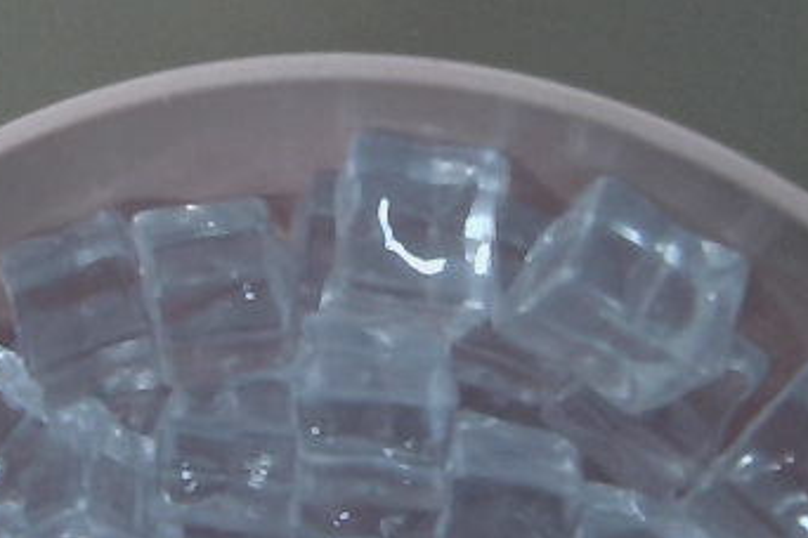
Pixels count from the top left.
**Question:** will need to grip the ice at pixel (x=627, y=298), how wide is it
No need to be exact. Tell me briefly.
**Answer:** Width-wise, the ice at pixel (x=627, y=298) comes in at 3 centimeters.

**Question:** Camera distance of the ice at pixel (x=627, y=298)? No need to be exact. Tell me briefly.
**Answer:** Relative to the camera, the ice at pixel (x=627, y=298) sits at a depth of 15 centimeters.

